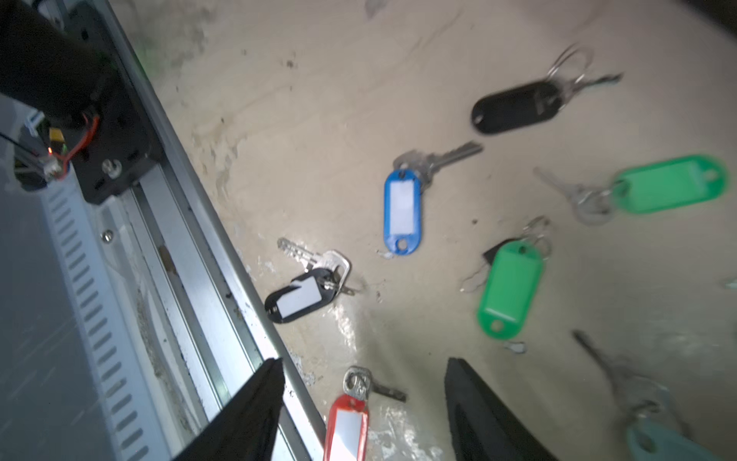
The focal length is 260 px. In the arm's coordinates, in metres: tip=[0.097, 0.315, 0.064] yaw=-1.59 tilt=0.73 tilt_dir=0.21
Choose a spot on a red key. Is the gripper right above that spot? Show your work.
Red key: pixel (346, 428)
Spot straight below the gripper: (384, 347)
Gap right in the image: about -0.021 m
Gap up in the image: about -0.040 m
Image right, in the arm's axes = (cos(yaw), sin(yaw)) = (cos(-1.59), sin(-1.59)) = (-0.019, -1.000)
Image up, in the arm's axes = (-sin(yaw), cos(yaw)) = (1.000, -0.019)
Move = gap right * image right + gap up * image up = -0.021 * (-0.019, -1.000) + (-0.040) * (1.000, -0.019) = (-0.040, 0.022) m
New position = tip + move = (0.097, 0.315) + (-0.040, 0.022) = (0.057, 0.337) m
Distance to move = sqrt((-0.040)^2 + 0.022^2) = 0.046 m
Lined up (within 0.02 m)? 0.046 >= 0.02, so no
